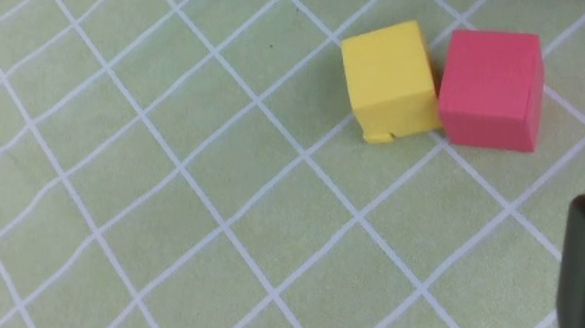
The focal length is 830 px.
From the camera's view, to catch the yellow cube at [392, 87] before it topples sideways into the pink block at [493, 78], put the support on its right or left side?
[1] right [2] left
1
If a strip of tape covers one side edge of the picture far enough to hide the yellow cube at [392, 87] but not the pink block at [493, 78], which edge is it on: left or right?
[1] right [2] left
2
